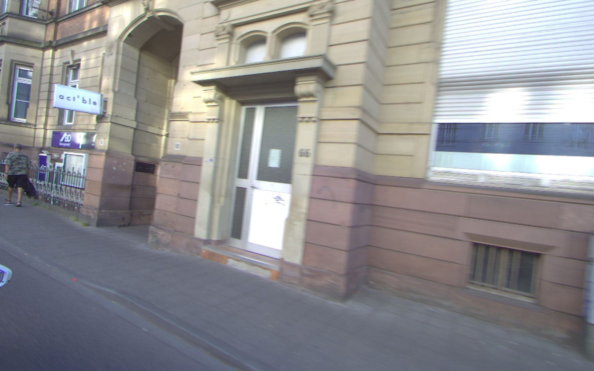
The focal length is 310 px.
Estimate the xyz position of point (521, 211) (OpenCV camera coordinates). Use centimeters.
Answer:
(290, 22, 396)

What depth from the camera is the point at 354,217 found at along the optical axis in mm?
4286

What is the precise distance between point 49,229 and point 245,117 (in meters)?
5.26

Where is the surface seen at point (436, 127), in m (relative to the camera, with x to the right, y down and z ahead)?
(2.18, -1.00, 4.79)

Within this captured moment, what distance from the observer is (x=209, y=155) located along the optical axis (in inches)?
222

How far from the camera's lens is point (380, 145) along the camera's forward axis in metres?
5.03

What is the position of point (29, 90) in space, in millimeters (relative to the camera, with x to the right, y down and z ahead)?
(-12813, -4741, 14568)

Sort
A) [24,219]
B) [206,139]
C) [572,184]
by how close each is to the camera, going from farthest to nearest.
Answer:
[24,219] → [206,139] → [572,184]

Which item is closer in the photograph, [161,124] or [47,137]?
[161,124]

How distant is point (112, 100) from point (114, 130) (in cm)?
69

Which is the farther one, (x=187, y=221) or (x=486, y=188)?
(x=187, y=221)

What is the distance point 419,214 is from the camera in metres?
4.58

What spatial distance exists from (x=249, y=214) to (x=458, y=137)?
283 inches

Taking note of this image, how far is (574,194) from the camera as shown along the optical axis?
3.85 meters

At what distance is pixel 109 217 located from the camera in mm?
7674

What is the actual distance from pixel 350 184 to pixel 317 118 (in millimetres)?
1059

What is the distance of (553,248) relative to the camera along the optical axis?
3.79 metres

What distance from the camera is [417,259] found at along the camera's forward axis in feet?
15.0

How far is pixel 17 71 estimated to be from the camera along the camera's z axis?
38.5 ft

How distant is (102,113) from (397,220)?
741cm

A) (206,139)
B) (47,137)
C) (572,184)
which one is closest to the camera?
(572,184)

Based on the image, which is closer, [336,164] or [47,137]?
[336,164]

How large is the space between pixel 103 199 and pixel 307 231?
584 cm
